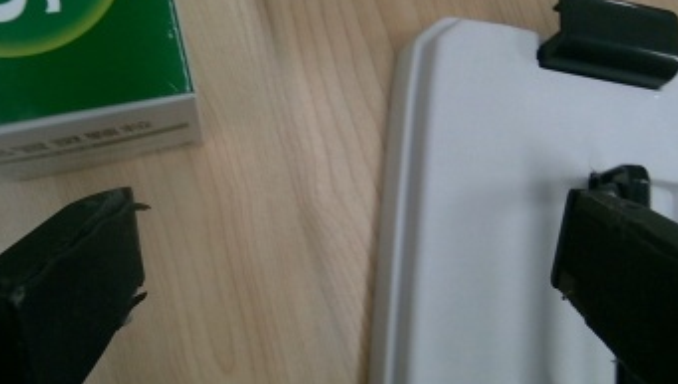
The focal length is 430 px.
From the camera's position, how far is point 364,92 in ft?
0.67

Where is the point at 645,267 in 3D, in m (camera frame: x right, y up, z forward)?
(0.048, -0.012, 0.071)

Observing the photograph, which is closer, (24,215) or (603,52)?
(24,215)

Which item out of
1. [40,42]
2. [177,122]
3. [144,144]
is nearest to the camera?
[40,42]

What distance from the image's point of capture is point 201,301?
0.18 m

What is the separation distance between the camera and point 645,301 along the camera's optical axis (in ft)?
0.23

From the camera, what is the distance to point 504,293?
185 millimetres

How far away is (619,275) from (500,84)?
0.432ft

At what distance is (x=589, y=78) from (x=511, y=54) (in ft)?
0.14

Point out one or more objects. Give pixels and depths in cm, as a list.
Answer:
- lid (527,239): 18.9 cm
- box (18,30): 9.7 cm

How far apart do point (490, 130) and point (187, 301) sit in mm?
146

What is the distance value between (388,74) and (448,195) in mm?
67

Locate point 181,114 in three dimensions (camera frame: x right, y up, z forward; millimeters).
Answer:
(-46, 23, 123)

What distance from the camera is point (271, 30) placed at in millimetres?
192

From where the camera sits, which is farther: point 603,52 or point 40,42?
point 603,52

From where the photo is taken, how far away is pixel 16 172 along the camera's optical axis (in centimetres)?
14.2

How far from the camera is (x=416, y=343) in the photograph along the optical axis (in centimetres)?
17.3

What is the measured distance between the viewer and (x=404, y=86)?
0.19m
